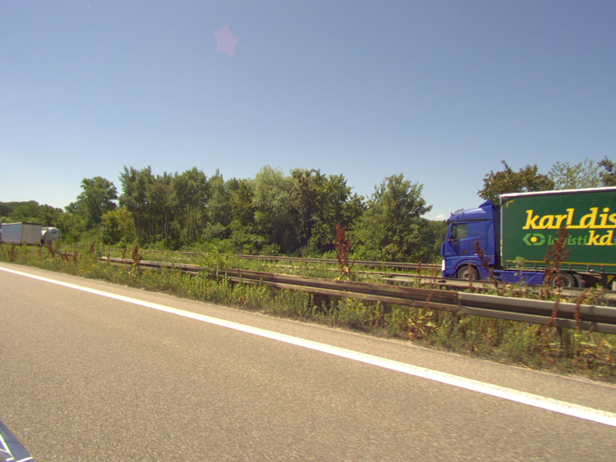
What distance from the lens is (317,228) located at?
38986 mm

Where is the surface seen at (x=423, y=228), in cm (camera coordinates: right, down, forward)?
(954, -17, 3245)

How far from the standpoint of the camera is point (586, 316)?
15.3ft

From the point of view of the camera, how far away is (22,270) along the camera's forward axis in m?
19.4

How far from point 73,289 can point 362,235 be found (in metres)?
26.2

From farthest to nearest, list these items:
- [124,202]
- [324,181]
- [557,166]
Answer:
[124,202]
[324,181]
[557,166]

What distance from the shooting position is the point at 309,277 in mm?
9109

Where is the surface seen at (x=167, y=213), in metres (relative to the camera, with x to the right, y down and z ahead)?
(-23.17, -2.74, 64.68)

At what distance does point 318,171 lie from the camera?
41.1 meters

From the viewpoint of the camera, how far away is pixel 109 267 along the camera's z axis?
47.1ft

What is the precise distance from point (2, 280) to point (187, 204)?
41.3 metres

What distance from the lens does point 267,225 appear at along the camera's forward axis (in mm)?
43708

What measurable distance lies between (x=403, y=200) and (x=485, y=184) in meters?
6.86

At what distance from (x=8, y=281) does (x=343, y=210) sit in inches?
1145

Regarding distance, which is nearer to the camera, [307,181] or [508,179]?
[508,179]

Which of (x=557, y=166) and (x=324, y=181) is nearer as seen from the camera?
(x=557, y=166)

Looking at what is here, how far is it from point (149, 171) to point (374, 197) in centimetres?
4043

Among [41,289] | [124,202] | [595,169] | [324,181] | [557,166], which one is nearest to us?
[41,289]

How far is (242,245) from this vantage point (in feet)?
149

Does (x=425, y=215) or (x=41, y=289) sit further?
(x=425, y=215)

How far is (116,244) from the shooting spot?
7280 centimetres

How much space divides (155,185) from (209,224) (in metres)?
10.8

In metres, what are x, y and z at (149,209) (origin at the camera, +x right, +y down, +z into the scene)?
(-26.97, -3.48, 66.91)
